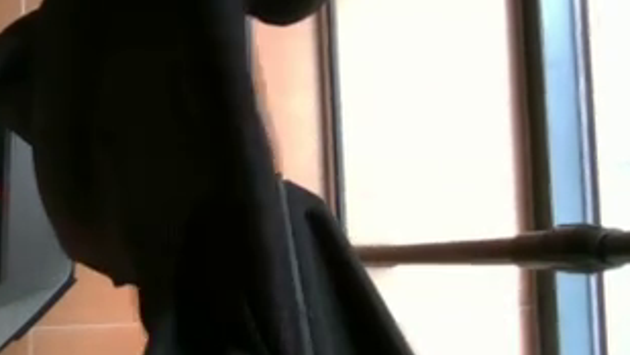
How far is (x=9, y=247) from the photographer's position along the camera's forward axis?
863 millimetres

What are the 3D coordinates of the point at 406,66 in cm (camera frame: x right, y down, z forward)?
(16.3, -20.3, 128.6)

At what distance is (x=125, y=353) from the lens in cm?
113.9

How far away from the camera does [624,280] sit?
1.392 m

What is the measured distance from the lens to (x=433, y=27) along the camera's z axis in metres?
1.307

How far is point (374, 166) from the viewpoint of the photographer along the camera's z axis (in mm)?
1251

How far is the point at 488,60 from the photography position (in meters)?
1.327

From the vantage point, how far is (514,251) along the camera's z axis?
1.723ft

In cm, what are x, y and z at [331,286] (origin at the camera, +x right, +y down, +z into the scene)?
(0.2, 1.7, 10.3)

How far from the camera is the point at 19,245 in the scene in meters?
0.869

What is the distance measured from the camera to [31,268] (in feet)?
2.858
